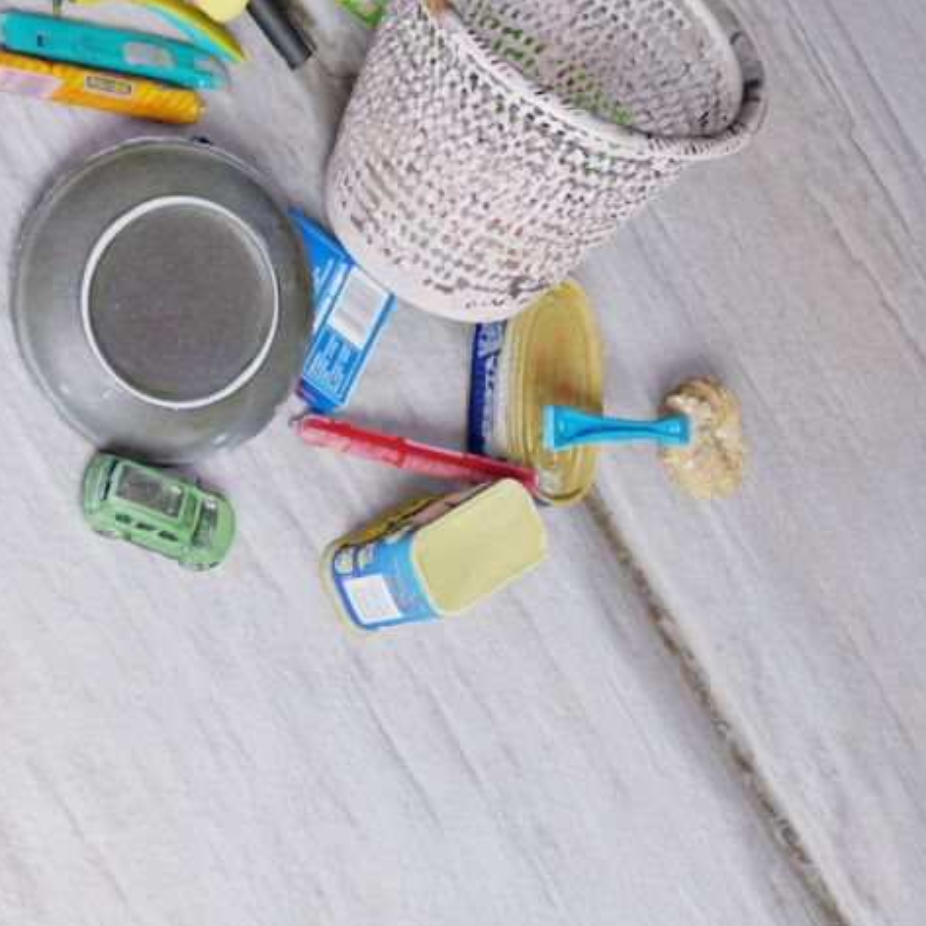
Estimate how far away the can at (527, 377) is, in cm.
110.4
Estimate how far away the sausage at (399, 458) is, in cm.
103.5
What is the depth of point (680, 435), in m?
1.082
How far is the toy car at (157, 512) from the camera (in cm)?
94.8
